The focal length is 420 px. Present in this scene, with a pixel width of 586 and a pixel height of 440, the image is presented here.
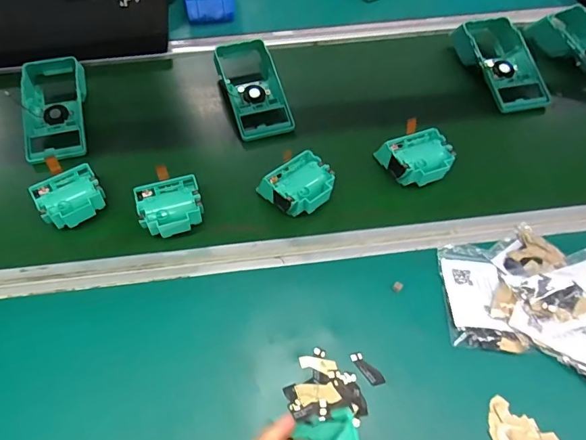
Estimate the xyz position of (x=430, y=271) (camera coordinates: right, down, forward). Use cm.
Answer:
(14.9, 5.6, 47.1)

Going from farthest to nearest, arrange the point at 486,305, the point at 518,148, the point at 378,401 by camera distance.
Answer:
the point at 518,148 > the point at 486,305 > the point at 378,401

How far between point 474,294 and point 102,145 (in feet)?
1.66

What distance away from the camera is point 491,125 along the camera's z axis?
0.70 metres

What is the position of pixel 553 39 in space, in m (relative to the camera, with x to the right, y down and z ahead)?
(0.415, -0.289, 0.707)

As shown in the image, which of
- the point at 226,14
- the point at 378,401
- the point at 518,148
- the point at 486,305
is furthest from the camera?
the point at 226,14

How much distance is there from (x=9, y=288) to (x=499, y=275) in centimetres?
53.1

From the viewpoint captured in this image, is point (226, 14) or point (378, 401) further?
point (226, 14)

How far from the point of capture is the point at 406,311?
0.44 metres

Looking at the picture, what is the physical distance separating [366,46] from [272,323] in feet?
1.76

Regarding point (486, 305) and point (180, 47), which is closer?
point (486, 305)

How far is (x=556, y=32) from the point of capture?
701 mm

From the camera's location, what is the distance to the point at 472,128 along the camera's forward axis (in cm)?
70.7

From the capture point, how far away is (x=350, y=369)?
0.41 metres

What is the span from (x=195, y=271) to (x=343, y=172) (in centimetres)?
24.1

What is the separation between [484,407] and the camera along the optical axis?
15.54 inches

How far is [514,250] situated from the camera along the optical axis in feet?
1.62

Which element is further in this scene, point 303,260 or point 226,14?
point 226,14

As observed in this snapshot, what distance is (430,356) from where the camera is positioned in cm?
41.4

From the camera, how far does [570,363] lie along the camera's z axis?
1.366ft

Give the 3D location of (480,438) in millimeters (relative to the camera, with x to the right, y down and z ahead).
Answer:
(163, 190, 380)

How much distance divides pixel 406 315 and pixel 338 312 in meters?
0.07

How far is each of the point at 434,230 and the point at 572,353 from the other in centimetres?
17.4
